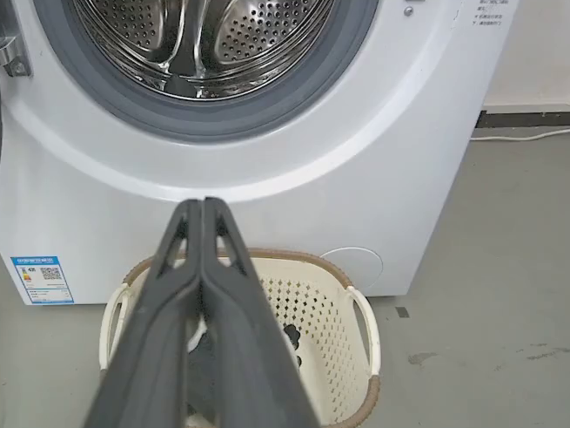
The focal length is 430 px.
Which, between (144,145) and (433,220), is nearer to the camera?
(144,145)

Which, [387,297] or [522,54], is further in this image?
[522,54]

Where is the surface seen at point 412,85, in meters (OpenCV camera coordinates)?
(0.135, -0.137, 0.474)

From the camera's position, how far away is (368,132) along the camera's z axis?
50.6 centimetres

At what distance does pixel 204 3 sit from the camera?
69.7 cm

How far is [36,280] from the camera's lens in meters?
0.586

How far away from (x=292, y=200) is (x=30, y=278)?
1.315ft

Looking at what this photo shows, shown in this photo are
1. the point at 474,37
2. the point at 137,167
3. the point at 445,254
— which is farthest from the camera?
the point at 445,254

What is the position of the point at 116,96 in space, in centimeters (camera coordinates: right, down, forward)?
(-18.7, -13.0, 44.3)

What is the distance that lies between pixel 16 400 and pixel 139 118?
0.428 meters

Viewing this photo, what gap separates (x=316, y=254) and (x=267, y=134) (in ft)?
0.661

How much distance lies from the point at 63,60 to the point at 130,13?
1.109 ft

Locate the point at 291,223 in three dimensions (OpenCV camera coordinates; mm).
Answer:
(7, 13, 572)

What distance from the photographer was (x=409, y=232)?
2.014 feet

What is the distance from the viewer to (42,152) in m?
0.450

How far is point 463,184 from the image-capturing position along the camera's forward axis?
995 millimetres

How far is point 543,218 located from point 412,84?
1.994 ft

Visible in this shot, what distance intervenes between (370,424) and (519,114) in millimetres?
912

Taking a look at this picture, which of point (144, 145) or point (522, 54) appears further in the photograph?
point (522, 54)

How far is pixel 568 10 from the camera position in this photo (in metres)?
1.006

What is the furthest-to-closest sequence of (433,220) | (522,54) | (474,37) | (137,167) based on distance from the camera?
(522,54) → (433,220) → (137,167) → (474,37)

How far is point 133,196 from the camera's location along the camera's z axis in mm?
510

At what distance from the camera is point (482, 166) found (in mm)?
1055
